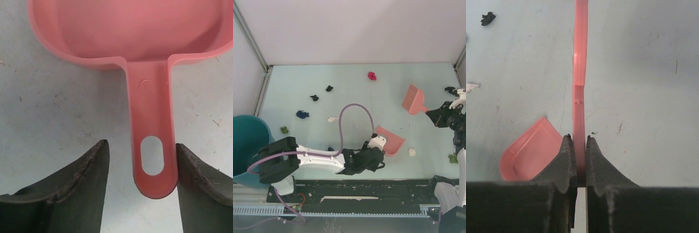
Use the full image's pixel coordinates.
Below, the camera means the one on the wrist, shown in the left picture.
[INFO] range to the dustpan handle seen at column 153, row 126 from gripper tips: 2.6 cm.
